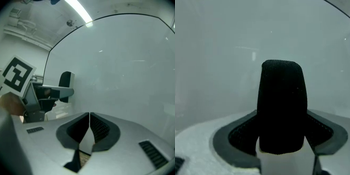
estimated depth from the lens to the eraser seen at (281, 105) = 9.1 centimetres
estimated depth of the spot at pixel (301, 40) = 14.1 centimetres
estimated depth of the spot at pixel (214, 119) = 12.2 centimetres
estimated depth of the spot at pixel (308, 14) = 14.8 centimetres
